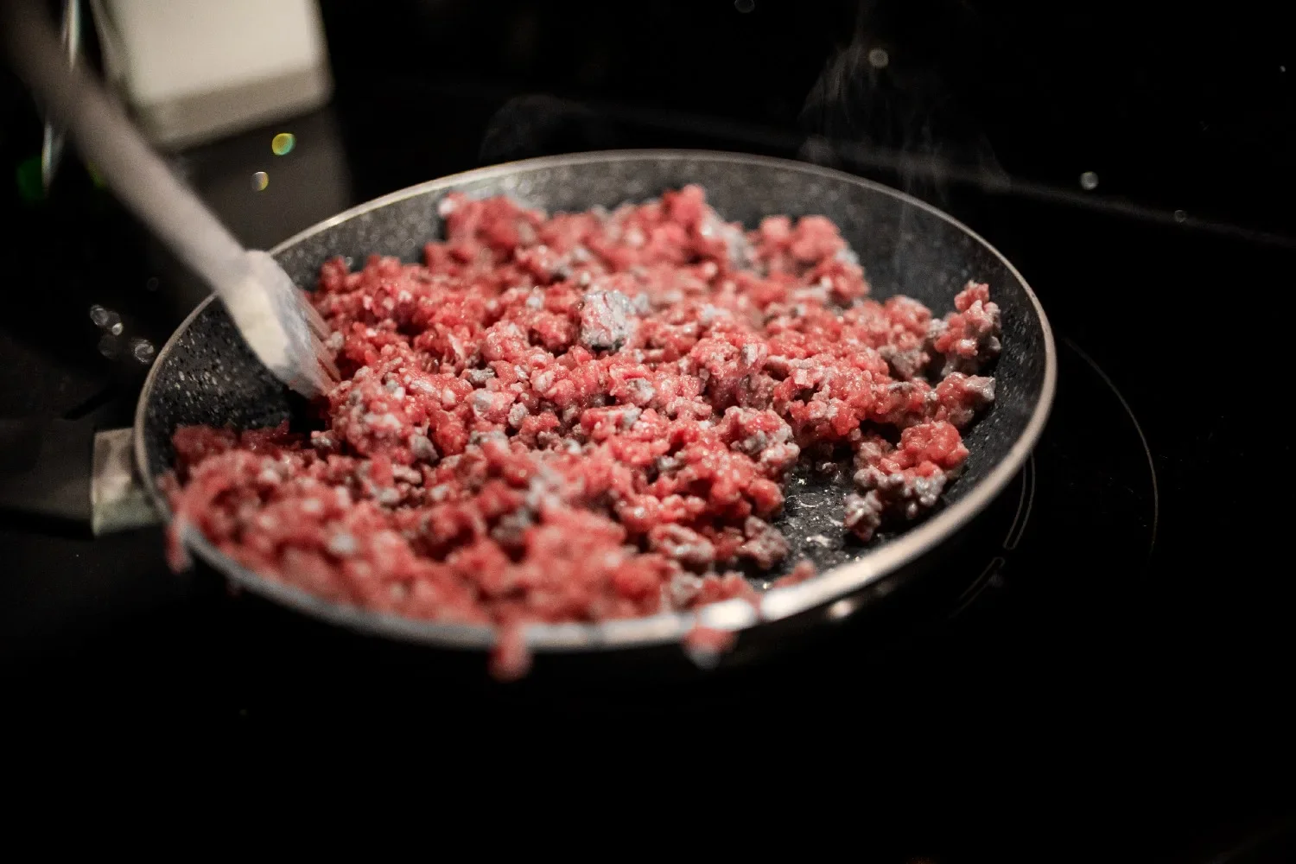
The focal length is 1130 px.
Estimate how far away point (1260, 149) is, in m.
0.445
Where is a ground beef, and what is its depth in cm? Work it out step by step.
Location: (587, 420)
Edge pixels: (173, 498), (995, 342)
Apparent span = sqrt((995 - 173)^2 + (498 - 342)^2) = 837 px
Real span ≈ 27.6 cm
Depth = focal length * real span / apparent span = 1130 * 27.6 / 837 = 37.3 cm
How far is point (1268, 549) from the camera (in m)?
0.353
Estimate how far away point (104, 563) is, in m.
0.367
